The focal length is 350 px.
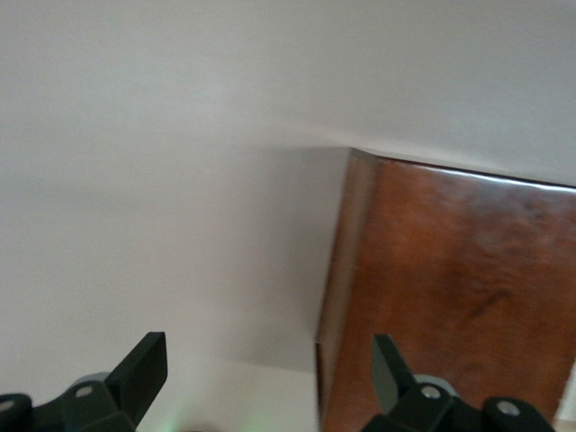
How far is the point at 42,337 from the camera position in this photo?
25.65 inches

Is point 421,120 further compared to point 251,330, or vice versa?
point 251,330

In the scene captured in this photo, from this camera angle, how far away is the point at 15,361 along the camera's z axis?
0.67m

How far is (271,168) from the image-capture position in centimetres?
55.5

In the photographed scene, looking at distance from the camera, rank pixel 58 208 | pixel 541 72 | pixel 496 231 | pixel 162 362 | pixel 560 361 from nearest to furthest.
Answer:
pixel 162 362 < pixel 496 231 < pixel 560 361 < pixel 541 72 < pixel 58 208

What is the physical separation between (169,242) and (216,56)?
0.31 metres

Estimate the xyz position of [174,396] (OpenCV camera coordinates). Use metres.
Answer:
(-0.225, 0.340, 0.667)

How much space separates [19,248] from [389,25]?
2.340ft

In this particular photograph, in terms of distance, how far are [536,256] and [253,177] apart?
388 millimetres

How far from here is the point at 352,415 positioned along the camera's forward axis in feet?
1.32

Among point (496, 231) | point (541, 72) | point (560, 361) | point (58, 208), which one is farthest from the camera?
point (58, 208)

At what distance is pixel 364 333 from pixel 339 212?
0.739ft

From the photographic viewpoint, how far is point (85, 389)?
0.340ft

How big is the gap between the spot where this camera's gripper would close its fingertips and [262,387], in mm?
550

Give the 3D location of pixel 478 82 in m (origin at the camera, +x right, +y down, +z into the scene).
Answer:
(0.276, -0.202, 0.509)

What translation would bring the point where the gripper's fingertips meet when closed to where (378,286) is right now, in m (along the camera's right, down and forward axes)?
(0.102, 0.008, 0.200)

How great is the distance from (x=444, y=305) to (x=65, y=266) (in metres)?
0.62

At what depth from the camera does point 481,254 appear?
35.0cm

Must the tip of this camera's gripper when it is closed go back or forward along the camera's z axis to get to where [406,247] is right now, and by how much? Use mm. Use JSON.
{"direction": "forward", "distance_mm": 189}

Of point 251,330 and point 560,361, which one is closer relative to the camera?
point 560,361

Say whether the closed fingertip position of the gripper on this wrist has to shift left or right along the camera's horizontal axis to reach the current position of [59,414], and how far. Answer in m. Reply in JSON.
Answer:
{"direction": "left", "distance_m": 0.056}

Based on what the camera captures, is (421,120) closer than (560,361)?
No

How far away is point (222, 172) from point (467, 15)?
0.42 meters

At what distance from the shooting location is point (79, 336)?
64.7 cm

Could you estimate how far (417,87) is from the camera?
20.27 inches

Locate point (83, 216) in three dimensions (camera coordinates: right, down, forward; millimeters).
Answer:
(-354, -6, 591)

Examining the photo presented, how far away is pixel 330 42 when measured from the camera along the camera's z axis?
507 millimetres
